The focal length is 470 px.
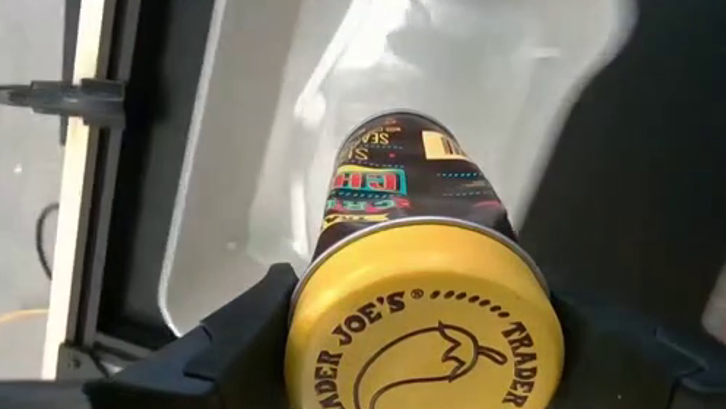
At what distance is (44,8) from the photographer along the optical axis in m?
0.323

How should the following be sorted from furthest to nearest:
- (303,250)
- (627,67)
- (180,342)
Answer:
1. (303,250)
2. (627,67)
3. (180,342)

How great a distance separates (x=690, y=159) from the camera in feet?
0.816

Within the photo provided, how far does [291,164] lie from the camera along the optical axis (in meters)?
0.280

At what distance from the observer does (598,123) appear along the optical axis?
253 millimetres

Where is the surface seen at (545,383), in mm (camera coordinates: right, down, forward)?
(30, 30, 78)

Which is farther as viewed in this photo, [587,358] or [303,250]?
[303,250]

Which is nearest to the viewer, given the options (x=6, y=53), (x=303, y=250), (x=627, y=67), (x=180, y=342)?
(x=180, y=342)

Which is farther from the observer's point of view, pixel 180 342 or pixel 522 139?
pixel 522 139

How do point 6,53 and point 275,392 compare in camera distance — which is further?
point 6,53

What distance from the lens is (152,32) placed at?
0.277 metres

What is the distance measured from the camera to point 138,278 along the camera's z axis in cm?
31.9

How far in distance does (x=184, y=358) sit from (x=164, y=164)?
0.844 ft

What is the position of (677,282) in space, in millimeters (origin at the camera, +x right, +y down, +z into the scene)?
(178, 44, 265)

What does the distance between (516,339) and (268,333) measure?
0.040 m

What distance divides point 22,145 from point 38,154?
0.015 m

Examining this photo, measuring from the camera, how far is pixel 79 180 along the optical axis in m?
0.288

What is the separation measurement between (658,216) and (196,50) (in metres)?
0.278

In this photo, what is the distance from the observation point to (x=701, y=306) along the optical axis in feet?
0.872

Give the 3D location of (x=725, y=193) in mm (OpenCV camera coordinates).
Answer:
(193, -6, 249)

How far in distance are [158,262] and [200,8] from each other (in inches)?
6.39

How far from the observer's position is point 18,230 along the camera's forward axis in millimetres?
374
